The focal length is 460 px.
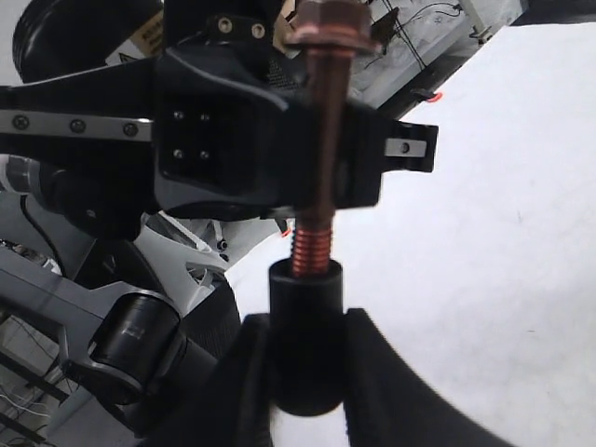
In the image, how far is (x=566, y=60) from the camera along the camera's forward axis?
0.572m

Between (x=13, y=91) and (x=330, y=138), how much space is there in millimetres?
139

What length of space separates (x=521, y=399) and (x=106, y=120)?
1.010ft

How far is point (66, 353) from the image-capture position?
0.434m

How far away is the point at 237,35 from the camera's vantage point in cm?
19.7

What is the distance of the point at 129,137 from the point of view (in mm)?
178

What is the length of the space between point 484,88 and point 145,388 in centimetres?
57.6

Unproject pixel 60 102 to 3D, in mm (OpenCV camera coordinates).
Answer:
(-91, -38, 174)

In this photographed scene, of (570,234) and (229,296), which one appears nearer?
(570,234)

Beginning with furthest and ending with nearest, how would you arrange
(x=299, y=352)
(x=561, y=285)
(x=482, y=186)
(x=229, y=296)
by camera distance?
(x=229, y=296)
(x=482, y=186)
(x=561, y=285)
(x=299, y=352)

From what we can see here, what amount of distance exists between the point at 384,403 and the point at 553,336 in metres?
0.307

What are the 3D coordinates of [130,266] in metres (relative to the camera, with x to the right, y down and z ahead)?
(-0.429, 0.158, 1.154)

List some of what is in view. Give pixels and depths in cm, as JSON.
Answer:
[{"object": "black sleeve", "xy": [305, 317], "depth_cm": 10.3}]

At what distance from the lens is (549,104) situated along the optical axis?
1.745ft

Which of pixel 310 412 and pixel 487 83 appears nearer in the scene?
pixel 310 412

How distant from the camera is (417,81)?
2.664m

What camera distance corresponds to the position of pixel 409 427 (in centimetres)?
6.9

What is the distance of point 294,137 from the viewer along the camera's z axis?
100 mm
